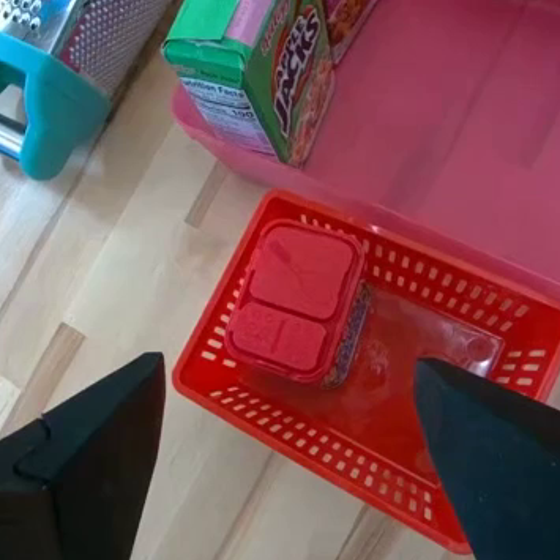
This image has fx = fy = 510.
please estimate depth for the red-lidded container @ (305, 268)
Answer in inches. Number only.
8.5

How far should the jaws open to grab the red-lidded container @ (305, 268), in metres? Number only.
0.046

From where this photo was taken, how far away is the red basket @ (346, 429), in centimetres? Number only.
27.8

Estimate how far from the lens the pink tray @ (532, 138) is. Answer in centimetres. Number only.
28.7

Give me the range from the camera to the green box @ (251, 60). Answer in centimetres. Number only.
20.9

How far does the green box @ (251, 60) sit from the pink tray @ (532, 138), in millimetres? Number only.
178

